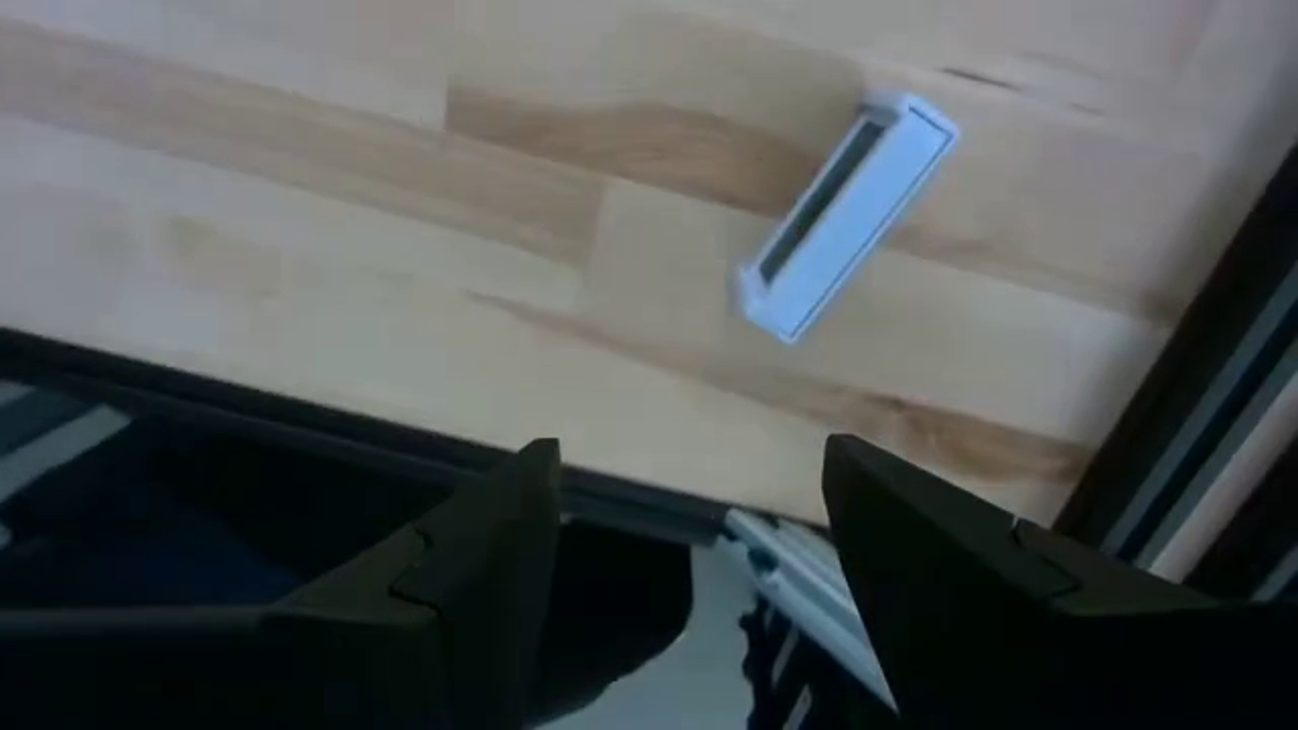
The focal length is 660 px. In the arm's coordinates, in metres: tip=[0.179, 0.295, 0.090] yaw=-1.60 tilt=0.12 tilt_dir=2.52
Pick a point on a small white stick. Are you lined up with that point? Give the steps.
Small white stick: pixel (842, 215)
Where the gripper would land: (707, 275)
Offset right in the image ≈ 0.030 m
Offset up in the image ≈ 0.028 m
Image right, in the arm's axes = (cos(yaw), sin(yaw)) = (cos(-1.60), sin(-1.60)) = (-0.029, -1.000)
Image up, in the arm's axes = (-sin(yaw), cos(yaw)) = (1.000, -0.029)
Move = offset right × image right + offset up × image up = 0.030 × (-0.029, -1.000) + 0.028 × (1.000, -0.029) = (0.027, -0.031) m
New position = tip + move = (0.179, 0.295) + (0.027, -0.031) = (0.206, 0.264) m
Length of the move = √(0.027² + (-0.031)²) = 0.041 m
Lined up (within 0.02 m)? 0.041 ≥ 0.02, so no
